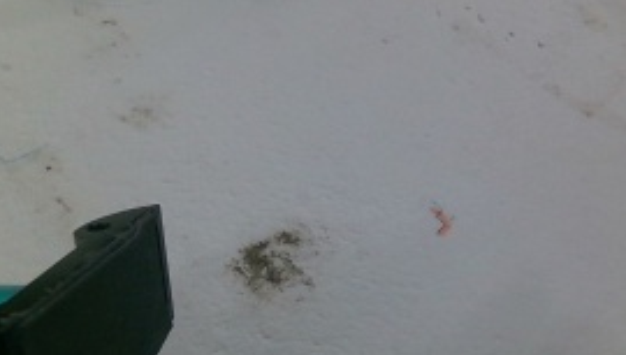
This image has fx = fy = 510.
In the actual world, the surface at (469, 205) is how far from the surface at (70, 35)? 0.165 m
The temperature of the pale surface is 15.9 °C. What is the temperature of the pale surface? The temperature of the pale surface is 15.9 °C.
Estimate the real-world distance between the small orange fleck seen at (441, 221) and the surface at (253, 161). 0.066 m
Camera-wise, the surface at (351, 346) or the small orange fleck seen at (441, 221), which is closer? the surface at (351, 346)
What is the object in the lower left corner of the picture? It is a dark part of what appears to be the gripper.
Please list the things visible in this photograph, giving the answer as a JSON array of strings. ["pale, lightly textured surface", "clump of dark debris", "small orange fragment", "scattered dark specks and smudges", "dark gripper part"]
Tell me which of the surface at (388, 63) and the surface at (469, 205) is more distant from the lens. the surface at (388, 63)
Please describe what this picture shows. The picture shows a pale, lightly textured surface marked with dark debris, faint smudges and a small orange fragment, with a dark part of a gripper reaching in at one edge.
